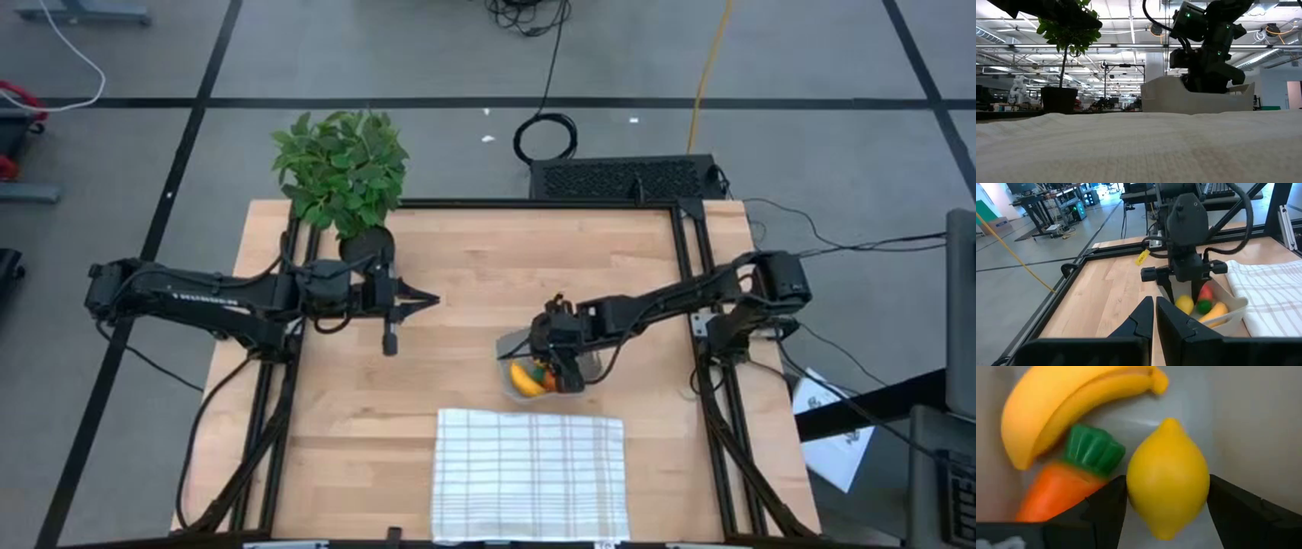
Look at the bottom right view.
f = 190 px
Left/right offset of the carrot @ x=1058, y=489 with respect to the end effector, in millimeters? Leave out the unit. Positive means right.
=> -52
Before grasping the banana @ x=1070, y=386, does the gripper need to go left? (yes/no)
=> yes
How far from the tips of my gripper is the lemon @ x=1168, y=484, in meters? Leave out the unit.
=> 0.029
